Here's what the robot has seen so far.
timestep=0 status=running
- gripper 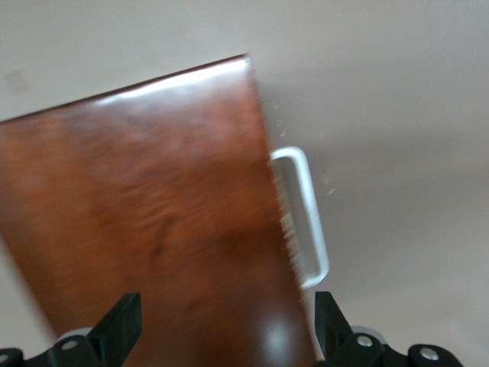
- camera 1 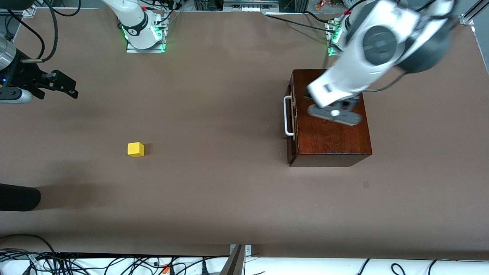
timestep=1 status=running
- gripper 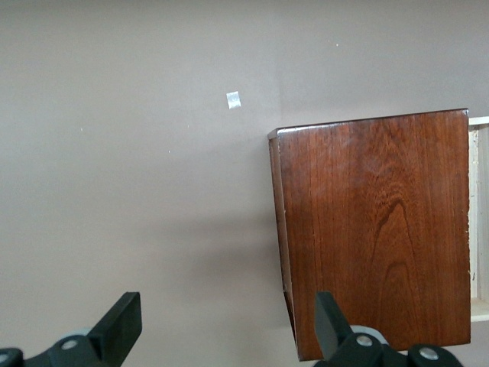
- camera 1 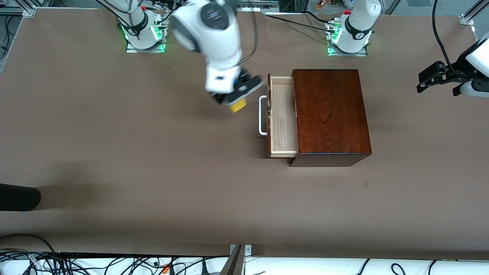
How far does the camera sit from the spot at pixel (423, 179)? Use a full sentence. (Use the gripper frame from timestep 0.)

The spot at pixel (423, 179) lies at roughly 48.0 centimeters from the camera.

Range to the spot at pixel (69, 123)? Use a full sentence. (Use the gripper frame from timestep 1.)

From the lens, the spot at pixel (69, 123) is about 59.9 centimeters away.

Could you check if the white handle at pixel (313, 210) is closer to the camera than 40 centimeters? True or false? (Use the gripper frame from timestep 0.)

false

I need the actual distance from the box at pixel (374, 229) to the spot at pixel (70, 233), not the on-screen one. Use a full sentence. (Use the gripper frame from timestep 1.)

distance from the box at pixel (374, 229) to the spot at pixel (70, 233) is roughly 59.9 centimeters

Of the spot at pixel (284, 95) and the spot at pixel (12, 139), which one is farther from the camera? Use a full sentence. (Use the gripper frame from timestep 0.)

Of the two, the spot at pixel (12, 139) and the spot at pixel (284, 95), the farther is the spot at pixel (284, 95).

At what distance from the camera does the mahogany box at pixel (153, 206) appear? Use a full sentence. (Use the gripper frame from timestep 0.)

The mahogany box at pixel (153, 206) is at a depth of 26.1 centimeters.

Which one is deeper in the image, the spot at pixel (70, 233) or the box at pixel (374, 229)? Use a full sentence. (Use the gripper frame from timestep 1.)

Of the box at pixel (374, 229) and the spot at pixel (70, 233), the one with the larger depth is the spot at pixel (70, 233).

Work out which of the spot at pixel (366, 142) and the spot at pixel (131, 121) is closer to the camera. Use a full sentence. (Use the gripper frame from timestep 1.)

Weighing the spot at pixel (366, 142) against the spot at pixel (131, 121) for camera distance, the nearer is the spot at pixel (366, 142).

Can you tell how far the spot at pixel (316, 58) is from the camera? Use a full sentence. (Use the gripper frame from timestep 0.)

The spot at pixel (316, 58) lies at roughly 42.8 centimeters from the camera.

